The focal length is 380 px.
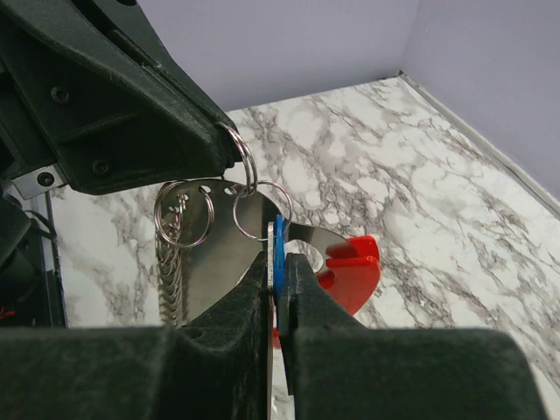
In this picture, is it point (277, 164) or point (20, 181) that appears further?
point (277, 164)

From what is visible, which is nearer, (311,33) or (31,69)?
(31,69)

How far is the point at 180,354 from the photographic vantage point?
3.7 cm

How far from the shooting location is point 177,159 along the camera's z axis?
128 millimetres

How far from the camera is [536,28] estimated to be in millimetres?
571

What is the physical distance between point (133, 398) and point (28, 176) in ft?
0.51

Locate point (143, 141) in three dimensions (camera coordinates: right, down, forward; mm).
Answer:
(-47, -24, 135)

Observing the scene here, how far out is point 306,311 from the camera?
87mm

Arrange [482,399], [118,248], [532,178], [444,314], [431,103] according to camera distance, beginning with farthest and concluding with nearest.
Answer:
[431,103] > [532,178] > [118,248] > [444,314] > [482,399]

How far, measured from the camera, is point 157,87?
0.12m

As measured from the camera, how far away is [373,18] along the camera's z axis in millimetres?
744

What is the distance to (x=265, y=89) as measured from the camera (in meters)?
0.76

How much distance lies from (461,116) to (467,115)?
0.044ft

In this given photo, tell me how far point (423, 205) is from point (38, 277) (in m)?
0.53

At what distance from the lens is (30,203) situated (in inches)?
21.06

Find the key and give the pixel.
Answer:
(279, 241)

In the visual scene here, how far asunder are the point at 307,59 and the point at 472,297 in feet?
1.74

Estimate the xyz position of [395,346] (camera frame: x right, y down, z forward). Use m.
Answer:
(0.010, 0.012, 0.033)
